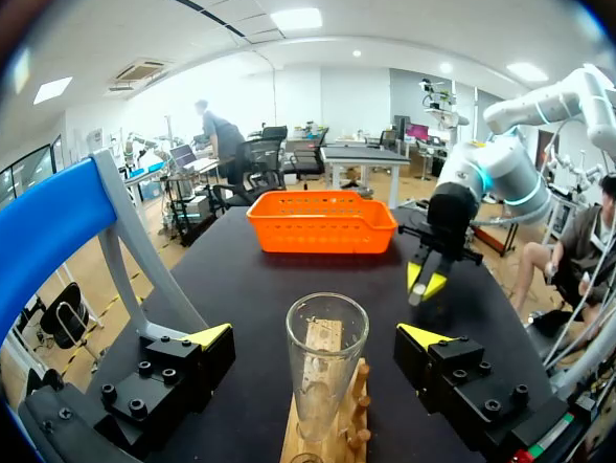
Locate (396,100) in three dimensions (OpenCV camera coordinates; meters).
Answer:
(2.026, -3.096, 4.221)

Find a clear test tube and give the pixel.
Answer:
(326,352)

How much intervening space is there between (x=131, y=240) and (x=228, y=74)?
5.541m

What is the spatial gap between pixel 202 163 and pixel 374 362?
2.140 metres

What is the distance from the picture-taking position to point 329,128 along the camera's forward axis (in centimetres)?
467.3

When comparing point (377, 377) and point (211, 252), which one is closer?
point (377, 377)

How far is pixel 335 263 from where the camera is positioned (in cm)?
41.9

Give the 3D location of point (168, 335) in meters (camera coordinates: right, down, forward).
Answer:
(-0.205, 0.147, 0.251)

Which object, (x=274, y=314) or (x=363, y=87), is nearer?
(x=274, y=314)

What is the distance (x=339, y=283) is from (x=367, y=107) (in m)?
5.130

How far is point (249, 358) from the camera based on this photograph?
0.811 ft

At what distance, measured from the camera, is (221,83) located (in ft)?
13.990

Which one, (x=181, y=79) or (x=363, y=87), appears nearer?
(x=181, y=79)

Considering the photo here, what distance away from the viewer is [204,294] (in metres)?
0.354

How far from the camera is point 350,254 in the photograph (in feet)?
1.454

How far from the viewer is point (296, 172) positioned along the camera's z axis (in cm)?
243.7

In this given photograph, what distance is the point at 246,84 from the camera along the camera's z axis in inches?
168.84

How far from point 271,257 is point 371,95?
517.1 cm
